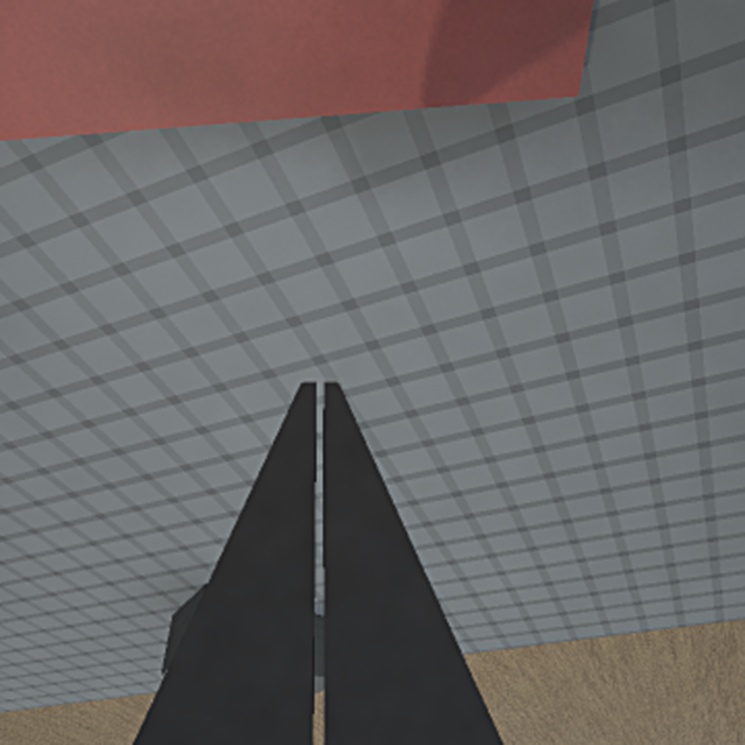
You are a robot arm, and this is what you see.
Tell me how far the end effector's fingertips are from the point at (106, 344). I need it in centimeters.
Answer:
Around 9.6 cm to the point at (106, 344).
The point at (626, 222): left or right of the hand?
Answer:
It's right for the point at (626, 222).
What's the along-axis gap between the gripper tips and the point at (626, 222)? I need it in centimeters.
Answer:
5.6 cm from the fingertips.
